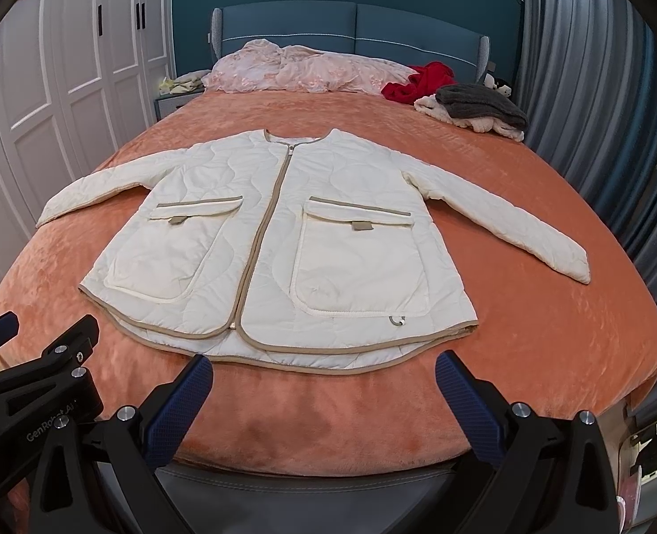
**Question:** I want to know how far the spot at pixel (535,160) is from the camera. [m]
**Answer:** 0.851

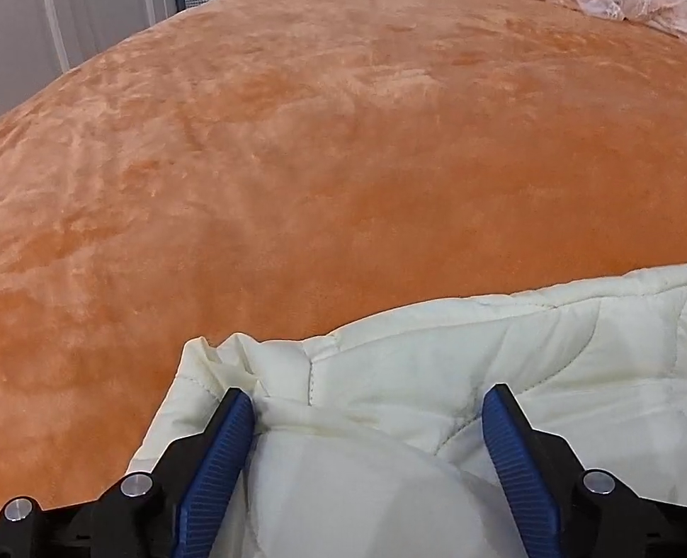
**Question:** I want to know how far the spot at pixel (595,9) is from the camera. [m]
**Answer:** 0.583

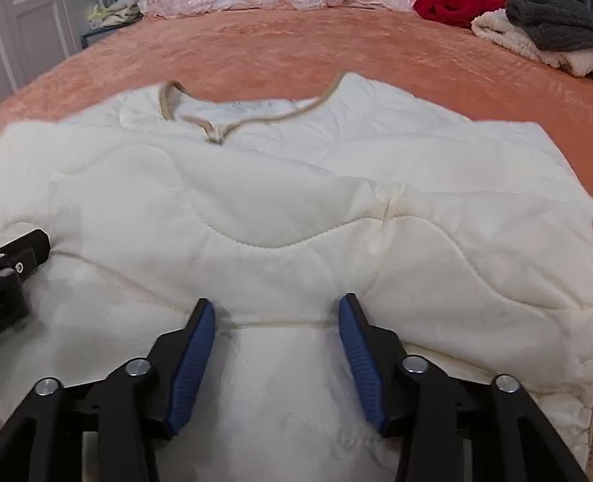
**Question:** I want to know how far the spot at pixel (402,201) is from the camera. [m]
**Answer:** 0.125

